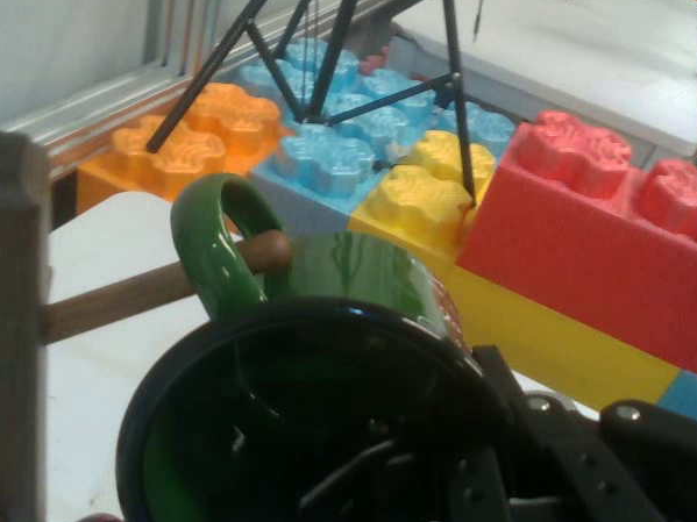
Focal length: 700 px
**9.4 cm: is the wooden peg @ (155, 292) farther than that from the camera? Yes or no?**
Yes.

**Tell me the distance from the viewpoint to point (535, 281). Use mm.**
880 mm.

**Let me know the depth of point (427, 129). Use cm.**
124.0 cm.

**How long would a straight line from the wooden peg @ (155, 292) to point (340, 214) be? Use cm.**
79.0 cm.

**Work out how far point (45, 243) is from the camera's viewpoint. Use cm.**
16.5 cm.

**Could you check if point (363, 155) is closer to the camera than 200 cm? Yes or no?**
Yes.

